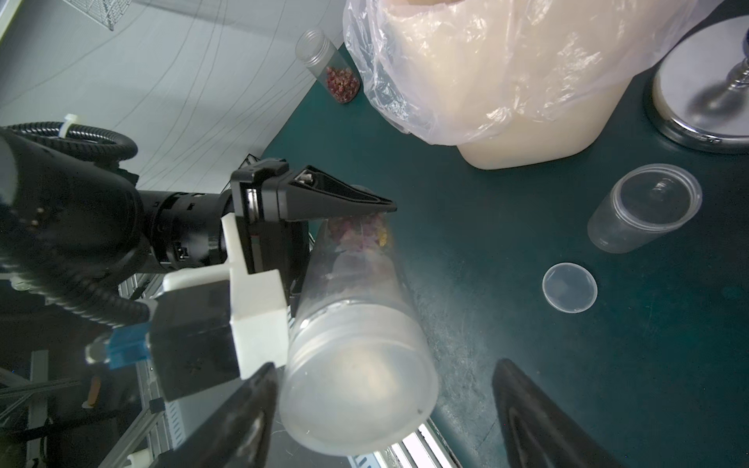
Operator: What is the forward (approach-axis) distance from the jaw tips to the tall jar located at (356, 291)?
Robot: 1.6 centimeters
Operator: the loose lid located at (570, 287) less than 10 centimeters from the end effector fingertips
Robot: no
Operator: does the gripper's pointing line pass within 1.3 centimeters of the tall jar located at (356, 291)
Robot: no
Operator: How far ahead, along the approach direction, is the short wide jar located at (644, 207) from the gripper fingers?
Robot: 15.5 centimeters
